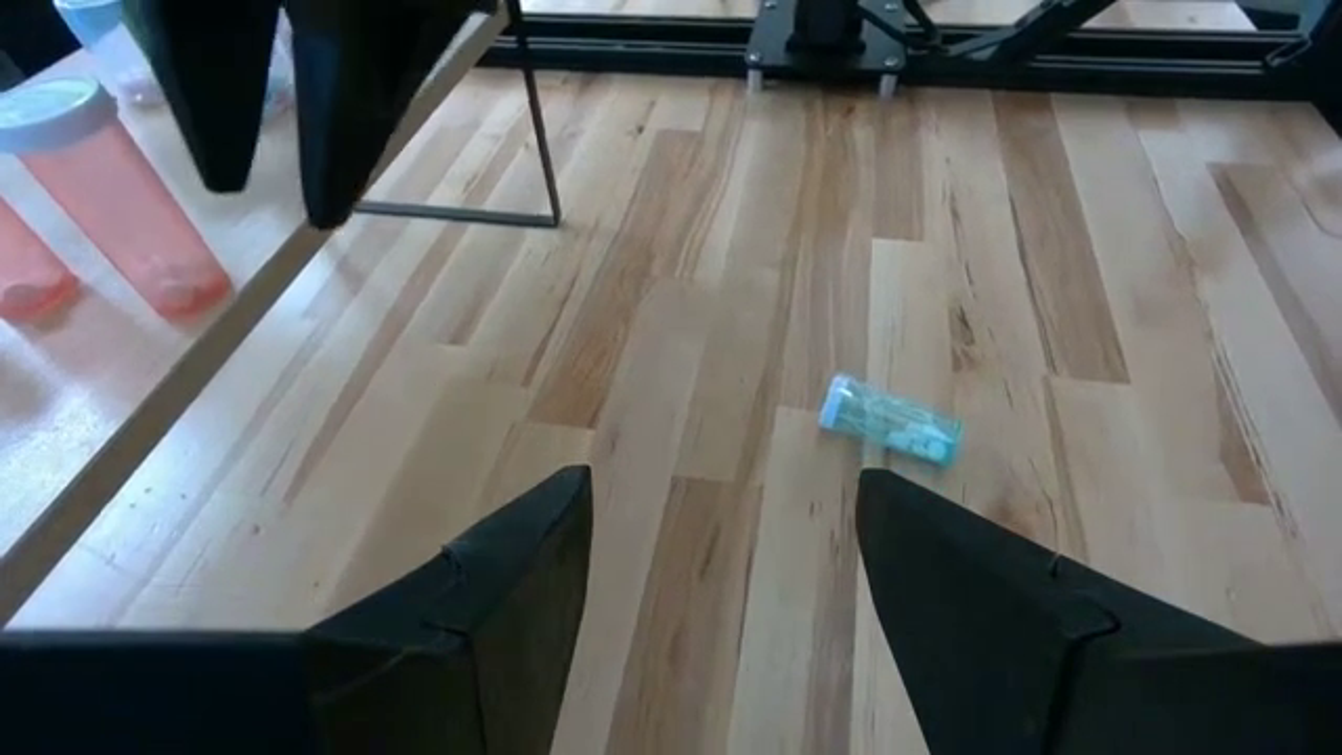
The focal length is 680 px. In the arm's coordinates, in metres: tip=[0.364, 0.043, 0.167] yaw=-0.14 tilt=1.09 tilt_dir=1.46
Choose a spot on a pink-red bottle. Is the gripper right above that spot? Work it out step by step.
Pink-red bottle: pixel (63, 133)
Where the gripper would land: below the picture
Gap right in the picture ≈ -0.155 m
Gap up in the picture ≈ 0.094 m
Picture right, in the arm's axes = (cos(yaw), sin(yaw)) = (cos(-0.14), sin(-0.14)) = (0.990, -0.140)
Picture up, in the arm's axes = (-sin(yaw), cos(yaw)) = (0.140, 0.990)
Move = gap right × picture right + gap up × picture up = -0.155 × (0.990, -0.140) + 0.094 × (0.140, 0.990) = (-0.140, 0.115) m
Goal = tip + move = (0.364, 0.043) + (-0.140, 0.115) = (0.224, 0.158) m
Length of the move = √((-0.140)² + 0.115²) = 0.181 m
Lined up (within 0.02 m)? 0.181 ≥ 0.02, so no
